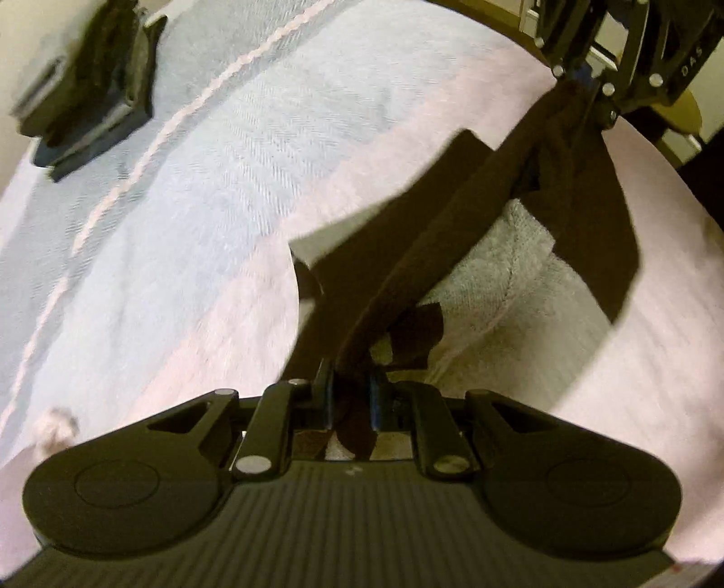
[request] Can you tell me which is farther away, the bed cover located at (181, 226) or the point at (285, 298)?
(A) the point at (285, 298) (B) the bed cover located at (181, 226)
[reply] (B)
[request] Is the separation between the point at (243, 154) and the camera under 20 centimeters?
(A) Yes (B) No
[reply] (B)
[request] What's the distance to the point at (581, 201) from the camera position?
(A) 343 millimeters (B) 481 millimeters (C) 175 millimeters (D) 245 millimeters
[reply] (D)
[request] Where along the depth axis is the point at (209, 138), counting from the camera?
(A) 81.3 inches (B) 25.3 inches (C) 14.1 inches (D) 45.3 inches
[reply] (C)
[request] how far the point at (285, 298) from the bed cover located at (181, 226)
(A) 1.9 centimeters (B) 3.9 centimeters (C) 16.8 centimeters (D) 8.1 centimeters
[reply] (C)
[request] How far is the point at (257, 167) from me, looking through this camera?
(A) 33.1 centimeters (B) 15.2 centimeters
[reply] (A)
